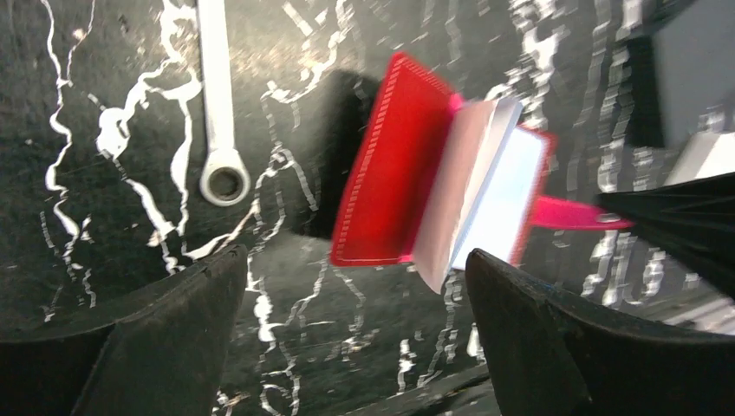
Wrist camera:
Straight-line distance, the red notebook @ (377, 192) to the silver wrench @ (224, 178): 7.3 centimetres.
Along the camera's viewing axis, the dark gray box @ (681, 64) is 29.0 centimetres out.
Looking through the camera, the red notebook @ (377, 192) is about 18.0 centimetres away.
